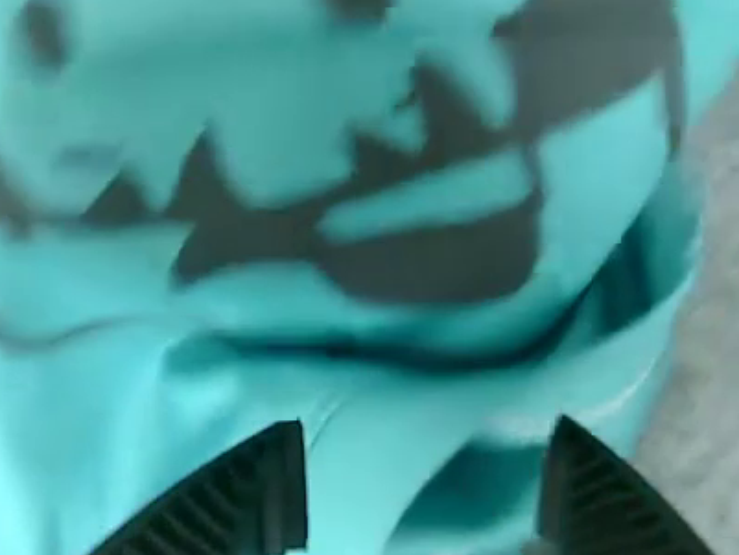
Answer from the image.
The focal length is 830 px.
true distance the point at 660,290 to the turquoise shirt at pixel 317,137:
8 cm
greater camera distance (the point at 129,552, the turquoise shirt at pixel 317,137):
The turquoise shirt at pixel 317,137
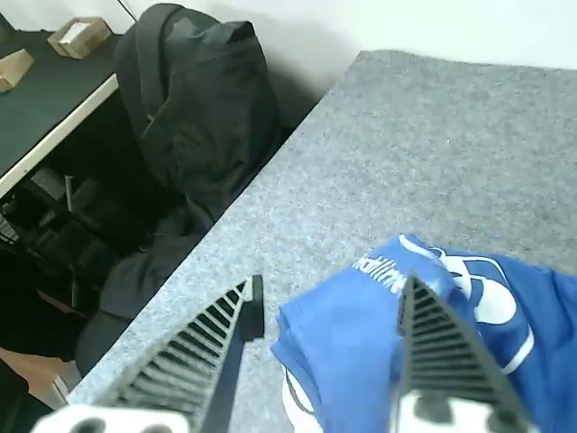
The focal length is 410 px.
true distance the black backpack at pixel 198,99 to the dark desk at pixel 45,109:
74 cm
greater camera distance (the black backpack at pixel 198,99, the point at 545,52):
The black backpack at pixel 198,99
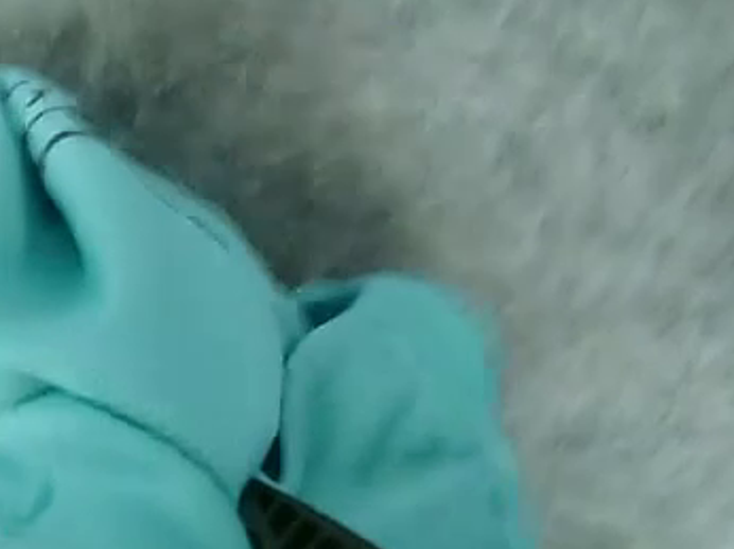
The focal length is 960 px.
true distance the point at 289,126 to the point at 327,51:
2 cm
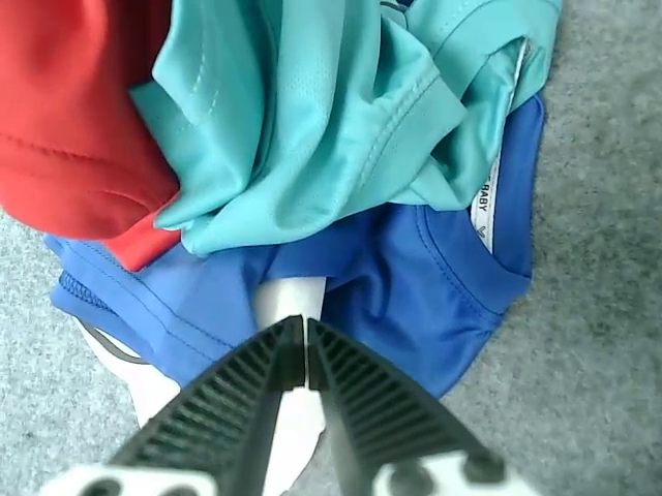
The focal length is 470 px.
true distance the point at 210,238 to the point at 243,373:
7 cm
